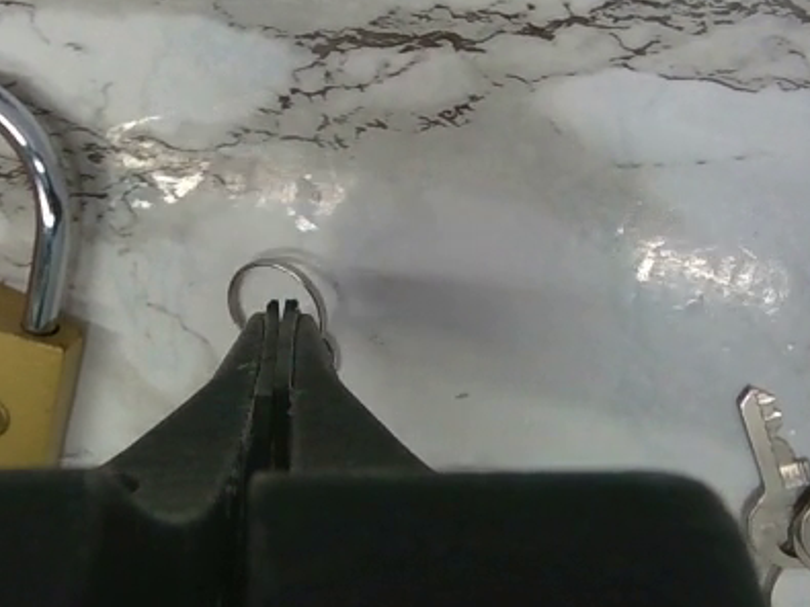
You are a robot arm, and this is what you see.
<question>To hold on to the key at <788, 474> for as long as possible while panning, which way should the camera go, right or left?</question>
<answer>right</answer>
<question>Scanning the camera image from right to left, does the key at <788, 474> show up later than the gripper?</question>
<answer>no</answer>
